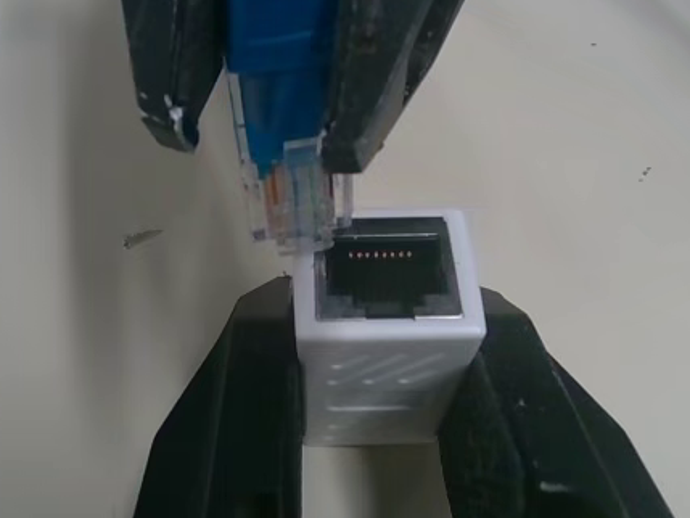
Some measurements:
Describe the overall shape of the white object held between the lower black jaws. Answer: Rectangular block
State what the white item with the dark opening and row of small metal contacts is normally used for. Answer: It is used to connect network cables.
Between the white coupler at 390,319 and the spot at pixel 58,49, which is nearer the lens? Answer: the white coupler at 390,319
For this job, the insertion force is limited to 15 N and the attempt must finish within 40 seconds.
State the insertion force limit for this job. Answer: 15 N
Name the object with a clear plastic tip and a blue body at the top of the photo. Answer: Ethernet cable plug
